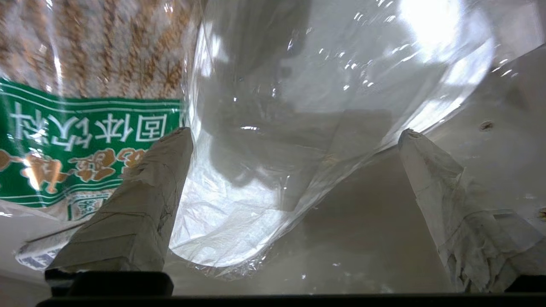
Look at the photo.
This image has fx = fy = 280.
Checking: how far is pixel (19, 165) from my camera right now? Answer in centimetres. 14.9 cm
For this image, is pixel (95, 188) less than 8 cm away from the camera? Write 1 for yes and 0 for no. 0
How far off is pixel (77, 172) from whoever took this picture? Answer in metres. 0.174 m
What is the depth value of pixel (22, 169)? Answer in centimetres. 15.0 cm
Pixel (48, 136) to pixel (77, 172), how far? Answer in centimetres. 3.2 cm
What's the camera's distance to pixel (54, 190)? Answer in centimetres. 16.5 cm
